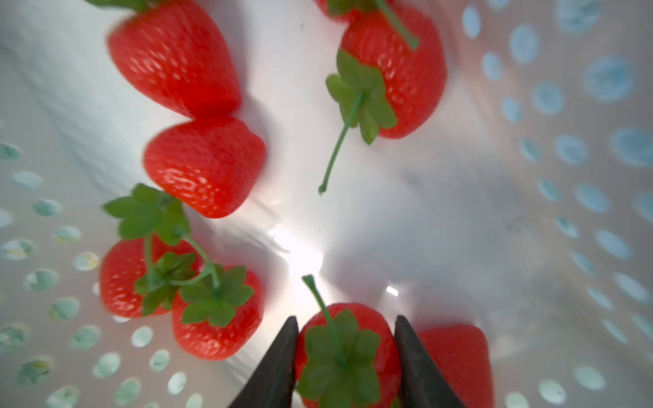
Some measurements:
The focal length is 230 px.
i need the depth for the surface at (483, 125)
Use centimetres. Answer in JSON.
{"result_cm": 9.6}
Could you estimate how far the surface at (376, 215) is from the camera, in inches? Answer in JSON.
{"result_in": 4.3}
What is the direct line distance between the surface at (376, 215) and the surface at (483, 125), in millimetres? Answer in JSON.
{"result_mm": 57}
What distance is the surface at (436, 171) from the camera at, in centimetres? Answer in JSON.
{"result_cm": 10.2}
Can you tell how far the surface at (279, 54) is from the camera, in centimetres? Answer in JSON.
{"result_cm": 10.0}
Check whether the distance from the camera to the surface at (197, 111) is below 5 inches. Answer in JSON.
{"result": true}
